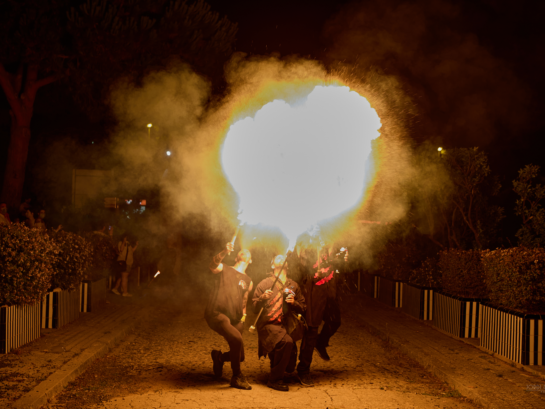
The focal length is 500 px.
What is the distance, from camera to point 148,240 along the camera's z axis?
67.8 feet

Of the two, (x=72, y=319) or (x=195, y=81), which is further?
(x=195, y=81)

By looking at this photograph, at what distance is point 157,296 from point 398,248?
23.8 ft

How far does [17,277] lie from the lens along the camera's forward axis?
7384 mm

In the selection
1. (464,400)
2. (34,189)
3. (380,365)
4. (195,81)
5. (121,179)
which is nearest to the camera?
(464,400)

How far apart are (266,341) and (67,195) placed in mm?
23086

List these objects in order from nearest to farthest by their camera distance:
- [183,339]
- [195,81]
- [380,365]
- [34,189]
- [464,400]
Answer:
1. [464,400]
2. [380,365]
3. [183,339]
4. [195,81]
5. [34,189]

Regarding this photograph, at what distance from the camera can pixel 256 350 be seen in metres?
8.40

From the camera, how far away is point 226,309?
633 cm

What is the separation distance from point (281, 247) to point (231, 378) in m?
3.39

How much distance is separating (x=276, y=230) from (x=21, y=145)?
13173 mm

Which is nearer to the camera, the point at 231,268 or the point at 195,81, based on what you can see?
the point at 231,268

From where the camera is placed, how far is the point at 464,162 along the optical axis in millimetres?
13653

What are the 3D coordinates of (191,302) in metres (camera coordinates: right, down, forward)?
(-2.31, 2.78, 14.24)

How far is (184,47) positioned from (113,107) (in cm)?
410

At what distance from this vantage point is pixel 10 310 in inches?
287

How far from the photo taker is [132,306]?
12383mm

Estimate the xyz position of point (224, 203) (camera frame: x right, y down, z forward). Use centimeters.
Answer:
(-191, -6, 2001)

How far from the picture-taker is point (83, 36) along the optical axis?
16.6 metres

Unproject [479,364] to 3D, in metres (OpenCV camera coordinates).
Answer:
(2.98, 2.31, 7.29)

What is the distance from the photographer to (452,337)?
30.5ft

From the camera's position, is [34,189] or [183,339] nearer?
[183,339]

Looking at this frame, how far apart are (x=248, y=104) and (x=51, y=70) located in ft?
33.4
